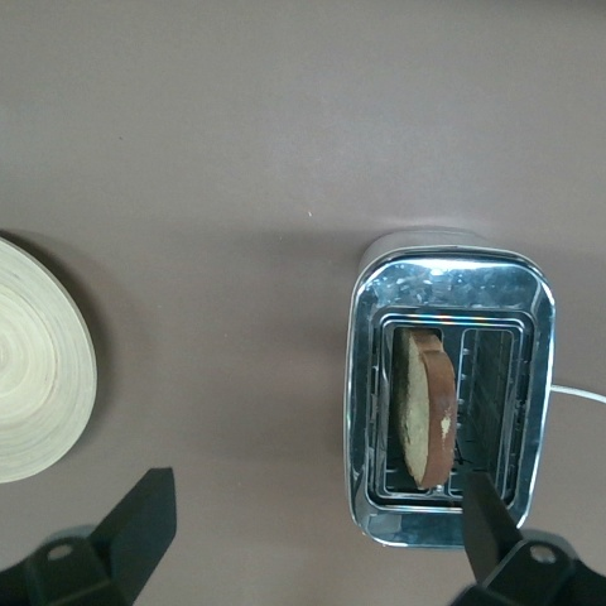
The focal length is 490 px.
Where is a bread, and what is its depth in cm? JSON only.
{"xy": [424, 392], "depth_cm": 33.1}
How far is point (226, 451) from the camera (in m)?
0.59
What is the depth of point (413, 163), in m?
0.51
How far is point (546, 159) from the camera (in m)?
0.51
